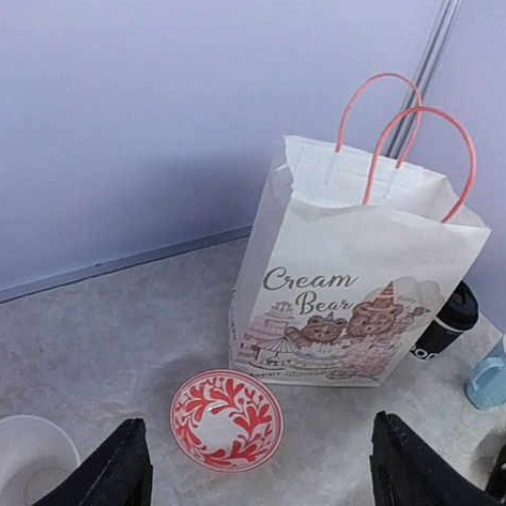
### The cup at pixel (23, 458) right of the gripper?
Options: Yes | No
No

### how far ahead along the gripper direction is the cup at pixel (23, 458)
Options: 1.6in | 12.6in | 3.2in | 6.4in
3.2in

